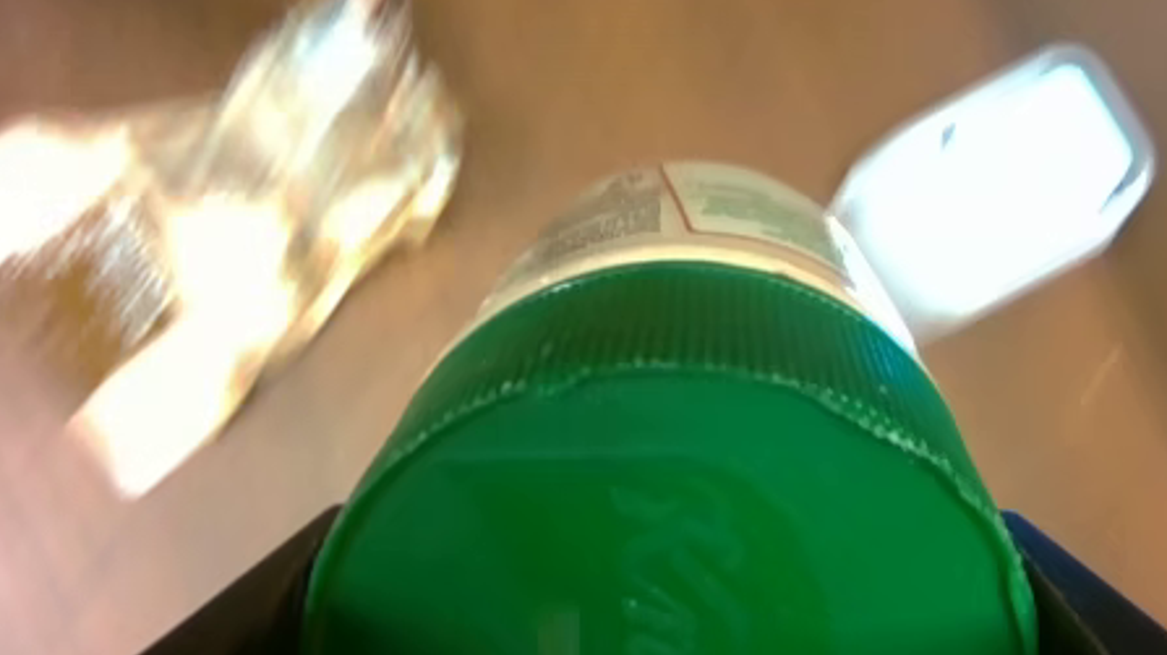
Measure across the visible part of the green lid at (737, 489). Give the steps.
Real size ~ 5.3 cm
Endpoints: (358, 491), (982, 488)
Apparent size = sqrt((982 - 358)**2 + (491 - 488)**2) = 624 px
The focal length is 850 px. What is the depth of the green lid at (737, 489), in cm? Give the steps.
Depth = focal length * real size / apparent size = 850 * 5.3 / 624 = 7.2 cm
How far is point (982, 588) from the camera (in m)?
0.07
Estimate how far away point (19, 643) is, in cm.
33.3
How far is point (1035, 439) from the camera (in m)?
0.49
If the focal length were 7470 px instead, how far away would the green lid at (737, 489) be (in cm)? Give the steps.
Depth = focal length * real size / apparent size = 7470 * 5.3 / 624 = 63.4 cm
